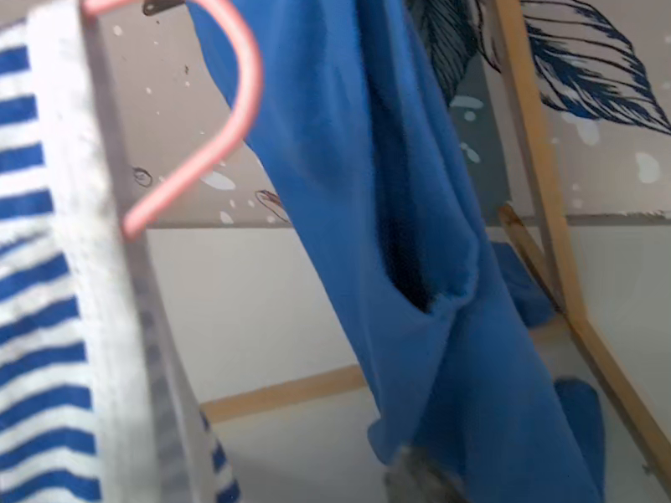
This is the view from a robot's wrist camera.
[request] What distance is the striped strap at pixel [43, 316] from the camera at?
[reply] 0.109 metres
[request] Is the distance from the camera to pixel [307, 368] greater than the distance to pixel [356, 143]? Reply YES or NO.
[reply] YES
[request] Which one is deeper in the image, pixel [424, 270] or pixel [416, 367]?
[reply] pixel [416, 367]
